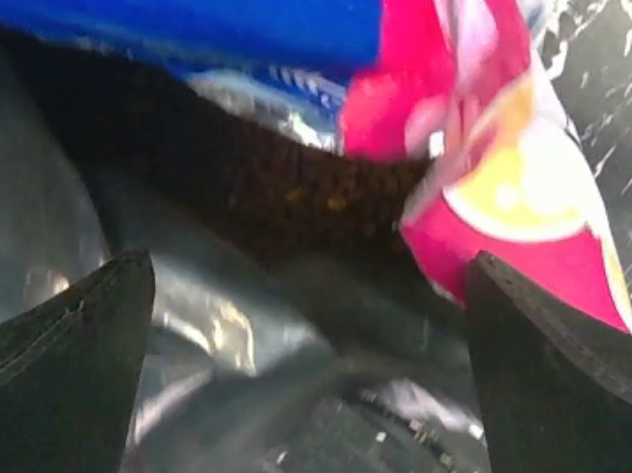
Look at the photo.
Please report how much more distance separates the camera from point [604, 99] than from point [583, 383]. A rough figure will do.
22 centimetres
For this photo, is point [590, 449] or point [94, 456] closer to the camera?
point [590, 449]
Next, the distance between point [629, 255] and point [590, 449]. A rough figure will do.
26 centimetres
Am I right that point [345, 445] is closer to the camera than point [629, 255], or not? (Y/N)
N
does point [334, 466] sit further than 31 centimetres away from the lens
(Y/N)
Y
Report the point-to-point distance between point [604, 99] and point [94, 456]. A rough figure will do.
27 centimetres
